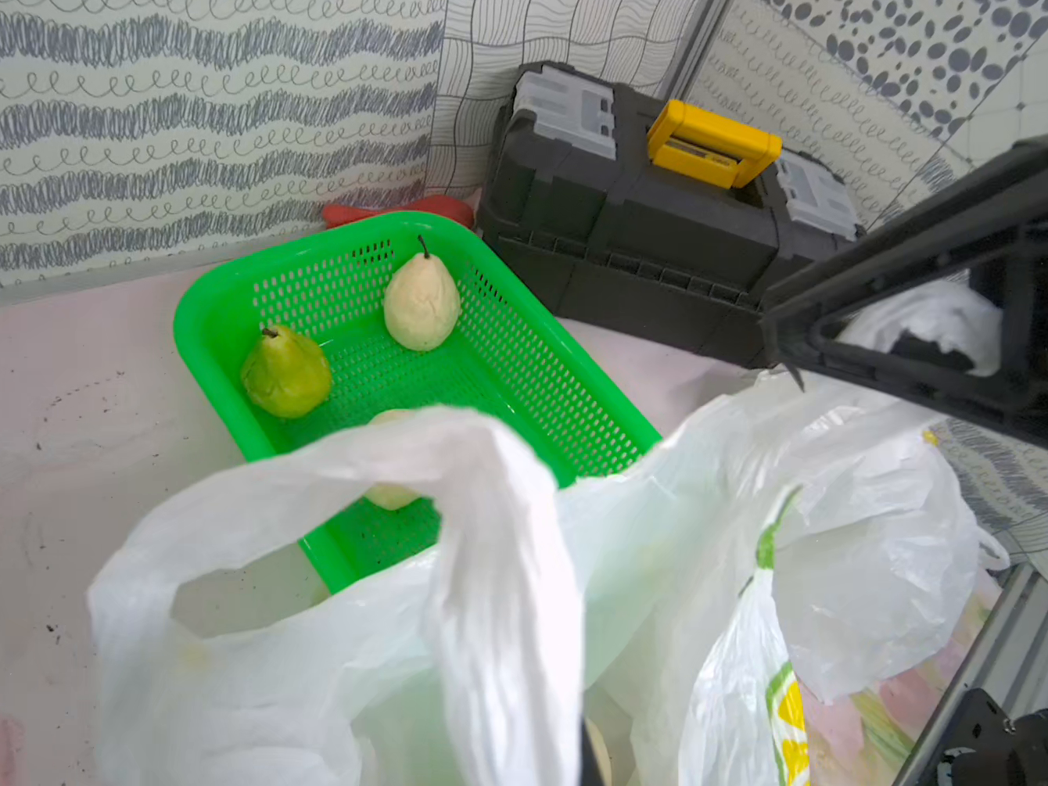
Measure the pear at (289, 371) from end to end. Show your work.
Physical size ≈ 6.4 cm
Edges: (267, 411), (309, 338)
Size in the image = sqrt((309 - 267)^2 + (411 - 338)^2) = 84 px
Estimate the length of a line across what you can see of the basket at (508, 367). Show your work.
Physical size ≈ 31.5 cm
Edges: (174, 323), (589, 357)
Size in the image = sqrt((589 - 174)^2 + (357 - 323)^2) = 416 px
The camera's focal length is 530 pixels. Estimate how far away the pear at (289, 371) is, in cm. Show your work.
Distance = focal length * physical size / size in the image = 530 * 6.4 / 84 = 40.4 cm
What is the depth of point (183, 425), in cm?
43.0
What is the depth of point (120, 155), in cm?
44.1
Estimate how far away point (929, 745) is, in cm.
46.6
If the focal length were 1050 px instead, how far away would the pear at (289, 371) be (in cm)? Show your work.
Distance = focal length * physical size / size in the image = 1050 * 6.4 / 84 = 80.0 cm
